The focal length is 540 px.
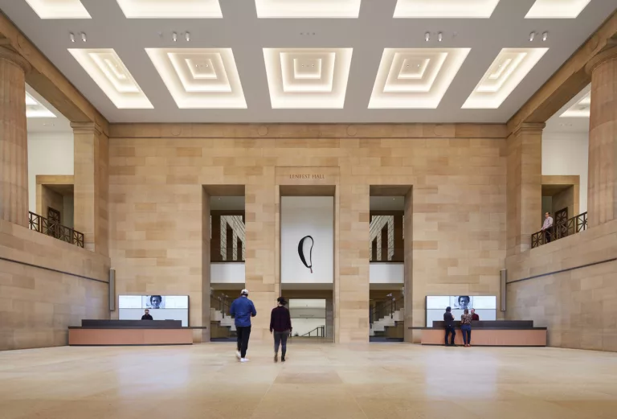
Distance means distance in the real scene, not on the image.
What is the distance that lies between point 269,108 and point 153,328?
9326mm

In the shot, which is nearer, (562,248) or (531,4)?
(531,4)

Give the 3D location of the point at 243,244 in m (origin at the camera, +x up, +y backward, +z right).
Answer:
(-2.49, -39.00, -4.67)

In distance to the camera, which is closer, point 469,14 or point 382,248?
point 469,14

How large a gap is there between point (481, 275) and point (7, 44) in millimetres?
18749

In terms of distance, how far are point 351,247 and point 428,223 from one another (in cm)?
339

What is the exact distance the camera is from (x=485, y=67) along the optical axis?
18.2 meters

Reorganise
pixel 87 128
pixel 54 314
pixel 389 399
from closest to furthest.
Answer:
pixel 389 399 < pixel 54 314 < pixel 87 128

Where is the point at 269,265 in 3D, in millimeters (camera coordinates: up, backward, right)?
(-2332, -22406, -1616)

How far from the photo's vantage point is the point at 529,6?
47.7 ft

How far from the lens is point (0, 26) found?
14.7 metres

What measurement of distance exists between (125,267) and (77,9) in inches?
427

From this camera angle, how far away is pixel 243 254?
3553 centimetres

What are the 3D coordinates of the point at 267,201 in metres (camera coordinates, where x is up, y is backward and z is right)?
(0.34, -22.84, -1.75)

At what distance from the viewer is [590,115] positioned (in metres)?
16.6

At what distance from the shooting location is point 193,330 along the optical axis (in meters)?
22.0

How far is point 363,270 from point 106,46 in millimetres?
12790

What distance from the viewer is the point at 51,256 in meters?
17.3

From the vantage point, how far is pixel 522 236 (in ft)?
69.1

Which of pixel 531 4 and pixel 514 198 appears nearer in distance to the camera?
pixel 531 4

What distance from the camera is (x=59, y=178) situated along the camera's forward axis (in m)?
24.2

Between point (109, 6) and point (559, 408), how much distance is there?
14112mm

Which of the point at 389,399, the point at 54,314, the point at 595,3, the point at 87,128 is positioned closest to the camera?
the point at 389,399
